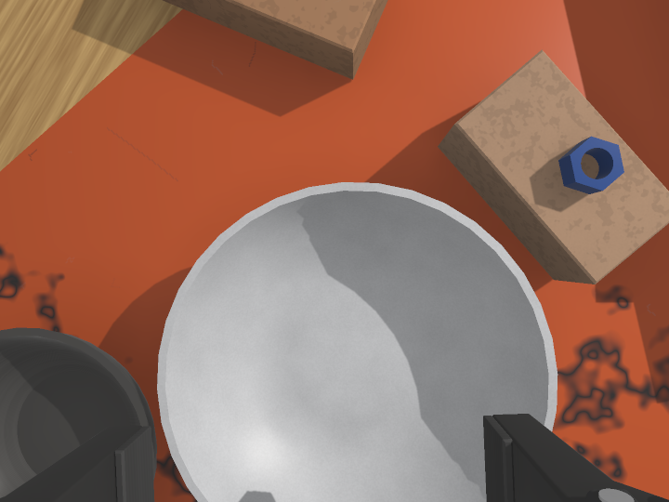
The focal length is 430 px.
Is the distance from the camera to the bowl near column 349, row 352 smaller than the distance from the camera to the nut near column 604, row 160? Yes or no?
No
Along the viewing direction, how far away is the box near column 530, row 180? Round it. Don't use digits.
Fifteen centimetres
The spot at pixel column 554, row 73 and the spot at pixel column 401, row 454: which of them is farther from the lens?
The spot at pixel column 401, row 454
